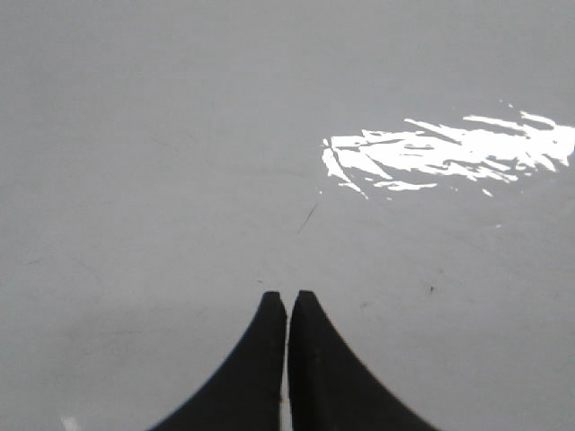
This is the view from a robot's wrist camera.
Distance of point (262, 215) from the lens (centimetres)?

21.4

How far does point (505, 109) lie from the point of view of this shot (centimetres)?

23.1

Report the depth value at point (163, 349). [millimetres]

195

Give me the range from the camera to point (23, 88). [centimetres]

23.8

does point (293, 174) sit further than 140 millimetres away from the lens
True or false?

True.

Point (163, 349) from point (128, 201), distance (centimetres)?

7.2

